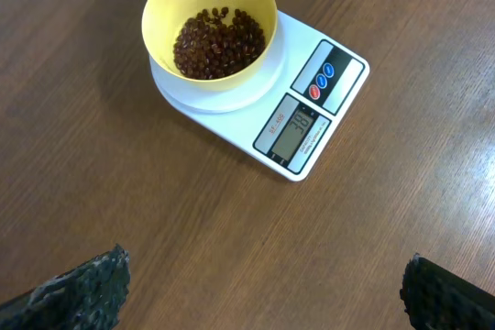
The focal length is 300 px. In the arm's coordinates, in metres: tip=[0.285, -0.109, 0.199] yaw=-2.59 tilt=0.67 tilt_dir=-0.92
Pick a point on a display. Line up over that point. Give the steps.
Display: at (300, 124)
Going straight down, the gripper lands at: (285, 243)
Offset right in the image ≈ 0.016 m
Offset up in the image ≈ 0.119 m
Image right, in the arm's axes = (cos(yaw), sin(yaw)) = (cos(-2.59), sin(-2.59)) = (-0.852, -0.524)
Image up, in the arm's axes = (-sin(yaw), cos(yaw)) = (0.524, -0.852)
Move = offset right × image right + offset up × image up = 0.016 × (-0.852, -0.524) + 0.119 × (0.524, -0.852) = (0.049, -0.110) m
Goal = tip + move = (0.285, -0.109) + (0.049, -0.110) = (0.334, -0.219) m
Distance to move = √(0.049² + (-0.110)²) = 0.120 m
Lined up already (within 0.02 m)? 0.120 ≥ 0.02, so no
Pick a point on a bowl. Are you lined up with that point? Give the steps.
Bowl: at (167, 14)
Going straight down, the gripper lands at: (285, 243)
Offset right in the image ≈ -0.110 m
Offset up in the image ≈ 0.214 m
Image right, in the arm's axes = (cos(yaw), sin(yaw)) = (cos(-2.59), sin(-2.59)) = (-0.852, -0.524)
Image up, in the arm's axes = (-sin(yaw), cos(yaw)) = (0.524, -0.852)
Move = offset right × image right + offset up × image up = -0.110 × (-0.852, -0.524) + 0.214 × (0.524, -0.852) = (0.206, -0.125) m
Goal = tip + move = (0.285, -0.109) + (0.206, -0.125) = (0.491, -0.234) m
Distance to move = √(0.206² + (-0.125)²) = 0.241 m
Lined up (within 0.02 m)? 0.241 ≥ 0.02, so no
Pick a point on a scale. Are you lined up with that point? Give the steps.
Scale: at (275, 115)
Going straight down, the gripper lands at: (285, 243)
Offset right in the image ≈ -0.010 m
Offset up in the image ≈ 0.127 m
Image right, in the arm's axes = (cos(yaw), sin(yaw)) = (cos(-2.59), sin(-2.59)) = (-0.852, -0.524)
Image up, in the arm's axes = (-sin(yaw), cos(yaw)) = (0.524, -0.852)
Move = offset right × image right + offset up × image up = -0.010 × (-0.852, -0.524) + 0.127 × (0.524, -0.852) = (0.075, -0.103) m
Goal = tip + move = (0.285, -0.109) + (0.075, -0.103) = (0.360, -0.212) m
Distance to move = √(0.075² + (-0.103)²) = 0.127 m
Lined up (within 0.02 m)? 0.127 ≥ 0.02, so no
